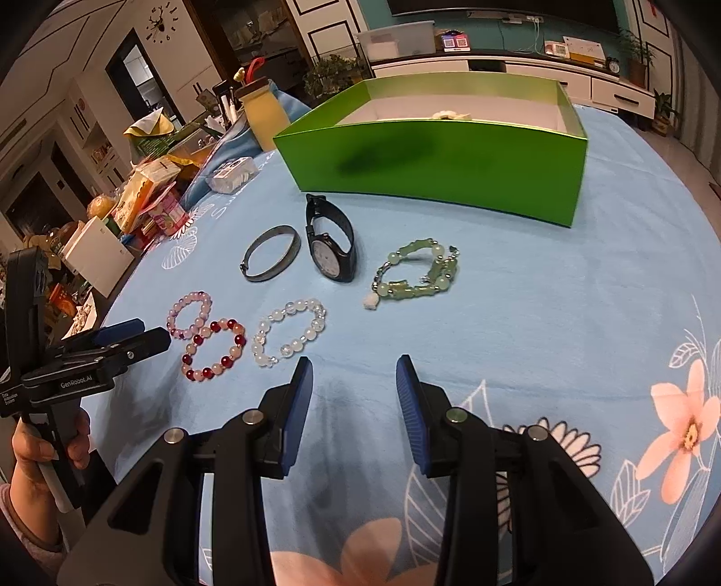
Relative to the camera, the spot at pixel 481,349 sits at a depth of 13 cm.
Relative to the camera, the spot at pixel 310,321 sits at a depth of 18 cm.
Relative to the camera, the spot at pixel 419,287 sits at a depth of 17 cm.
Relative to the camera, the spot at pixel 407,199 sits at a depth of 23 cm.
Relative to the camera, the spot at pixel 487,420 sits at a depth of 11 cm.
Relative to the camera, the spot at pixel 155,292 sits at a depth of 28 cm.
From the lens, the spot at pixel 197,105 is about 206 cm away.
